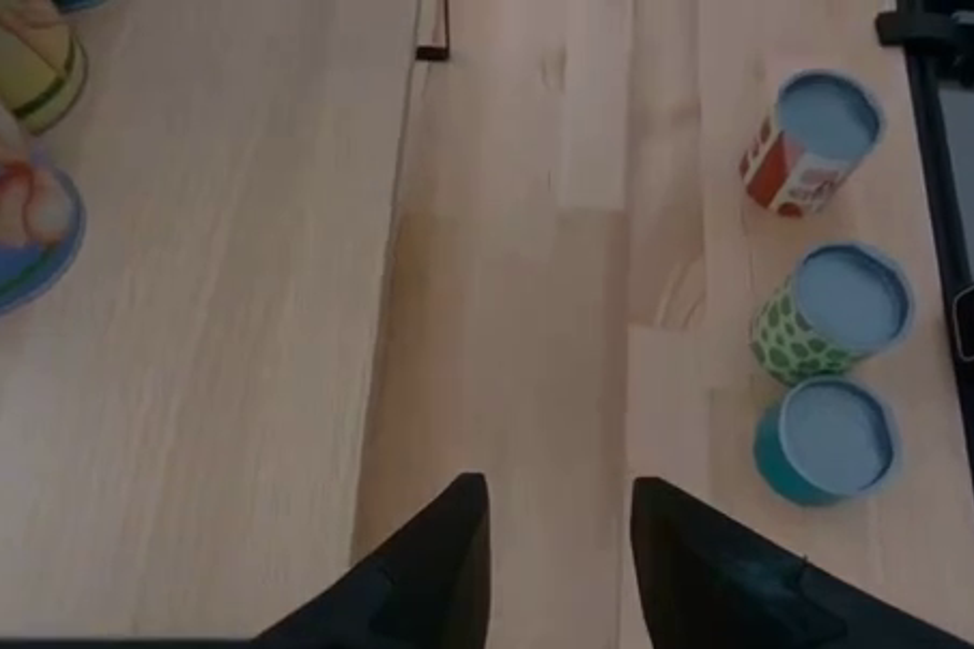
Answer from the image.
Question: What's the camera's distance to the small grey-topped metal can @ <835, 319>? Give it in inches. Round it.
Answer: Depth: 14 in.

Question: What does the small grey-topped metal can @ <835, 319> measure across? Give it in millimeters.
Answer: Around 60 mm across.

